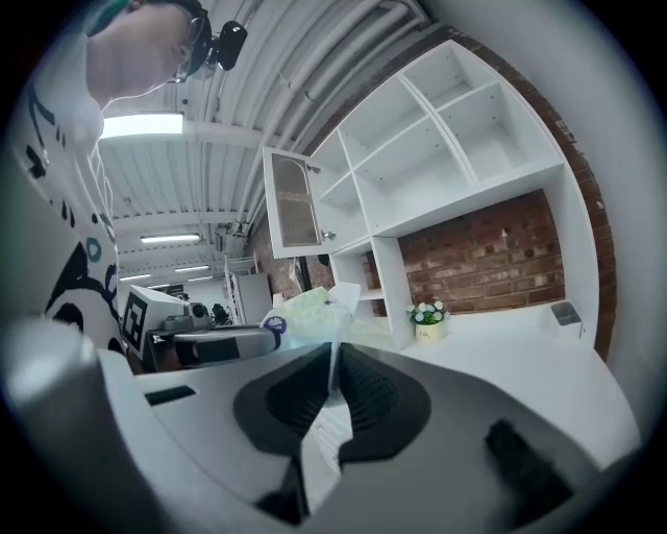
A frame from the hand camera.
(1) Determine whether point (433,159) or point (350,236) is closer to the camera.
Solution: Looks like point (433,159).
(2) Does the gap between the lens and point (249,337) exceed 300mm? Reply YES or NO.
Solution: NO
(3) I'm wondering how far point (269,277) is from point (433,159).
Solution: I get 2746mm.
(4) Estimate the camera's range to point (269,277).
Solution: Roughly 2671mm from the viewpoint.
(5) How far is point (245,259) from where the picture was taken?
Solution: Maybe 3168mm.
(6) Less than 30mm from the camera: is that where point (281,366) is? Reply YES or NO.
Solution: NO
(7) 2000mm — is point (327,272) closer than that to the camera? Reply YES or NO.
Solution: YES
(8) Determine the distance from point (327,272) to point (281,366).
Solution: I'd say 1326mm.
